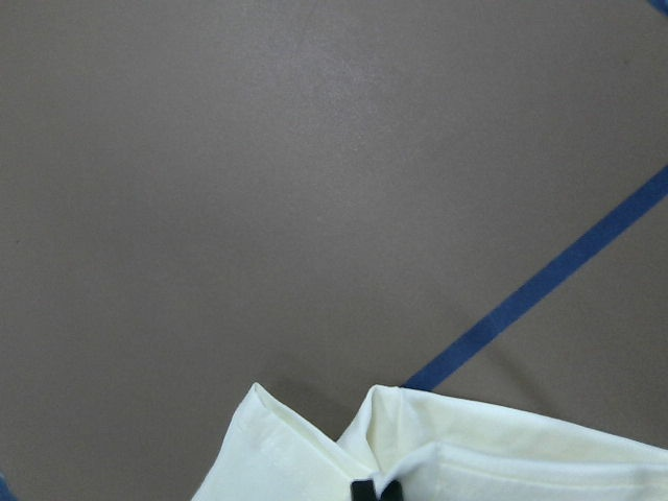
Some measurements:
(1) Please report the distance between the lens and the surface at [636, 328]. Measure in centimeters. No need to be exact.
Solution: 21 centimeters
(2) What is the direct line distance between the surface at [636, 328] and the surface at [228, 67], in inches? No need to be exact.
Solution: 9 inches
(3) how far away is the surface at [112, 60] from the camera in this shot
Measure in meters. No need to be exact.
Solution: 0.27 meters
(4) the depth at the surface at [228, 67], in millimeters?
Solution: 257 millimeters
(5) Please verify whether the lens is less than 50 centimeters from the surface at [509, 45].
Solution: yes
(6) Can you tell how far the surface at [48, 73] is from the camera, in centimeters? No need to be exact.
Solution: 27 centimeters
